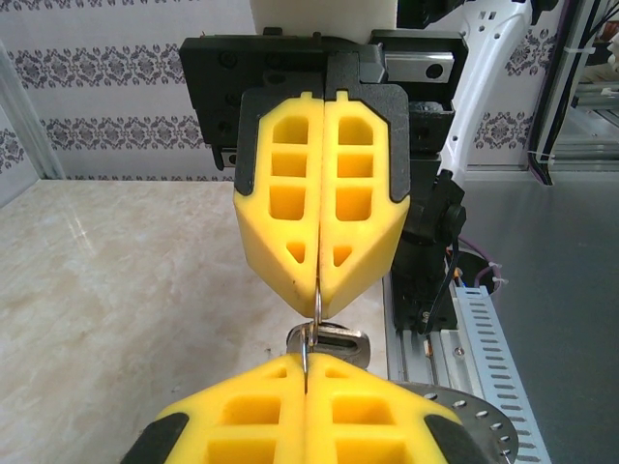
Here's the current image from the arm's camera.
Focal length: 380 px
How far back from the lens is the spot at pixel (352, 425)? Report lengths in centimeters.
6.2 cm
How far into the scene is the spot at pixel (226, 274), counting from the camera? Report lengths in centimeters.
53.0 cm
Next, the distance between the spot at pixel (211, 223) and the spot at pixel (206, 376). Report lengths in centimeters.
29.2 cm
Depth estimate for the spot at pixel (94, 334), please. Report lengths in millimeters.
453 mm
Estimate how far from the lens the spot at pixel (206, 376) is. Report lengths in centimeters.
40.0 cm
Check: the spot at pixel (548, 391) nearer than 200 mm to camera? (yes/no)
no
